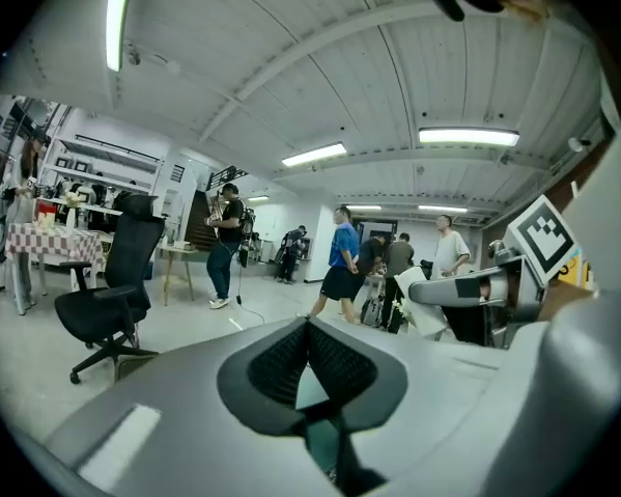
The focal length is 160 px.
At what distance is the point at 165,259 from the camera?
2549mm

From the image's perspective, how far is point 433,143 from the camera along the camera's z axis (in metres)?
1.72

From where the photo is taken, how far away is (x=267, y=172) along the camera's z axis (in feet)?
12.35

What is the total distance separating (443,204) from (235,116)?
15.996 feet

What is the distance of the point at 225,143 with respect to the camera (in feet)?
8.78

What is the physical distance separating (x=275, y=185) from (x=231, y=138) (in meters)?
1.78

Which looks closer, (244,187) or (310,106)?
(310,106)

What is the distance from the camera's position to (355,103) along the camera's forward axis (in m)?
1.47

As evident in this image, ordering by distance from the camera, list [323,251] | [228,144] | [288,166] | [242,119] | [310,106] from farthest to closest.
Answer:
[323,251], [288,166], [228,144], [242,119], [310,106]

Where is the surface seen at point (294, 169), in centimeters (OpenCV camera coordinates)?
(-36.6, -186.3, 342.5)

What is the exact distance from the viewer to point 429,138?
4.274ft

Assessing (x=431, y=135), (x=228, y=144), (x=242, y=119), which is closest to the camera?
(x=431, y=135)

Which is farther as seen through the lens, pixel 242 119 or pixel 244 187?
pixel 244 187

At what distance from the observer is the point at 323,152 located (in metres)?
2.06

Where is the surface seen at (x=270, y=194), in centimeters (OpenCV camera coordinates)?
(-144.6, -192.7, 529.5)

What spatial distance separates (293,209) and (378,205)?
8.430 ft

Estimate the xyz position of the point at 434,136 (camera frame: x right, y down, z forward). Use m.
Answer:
(1.406, -1.248, 1.240)

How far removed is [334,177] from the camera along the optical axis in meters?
3.70

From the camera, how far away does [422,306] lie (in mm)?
146

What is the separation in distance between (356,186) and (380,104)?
8.434 feet

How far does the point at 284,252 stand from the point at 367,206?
2570 millimetres

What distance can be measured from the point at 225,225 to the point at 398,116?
2.64 m
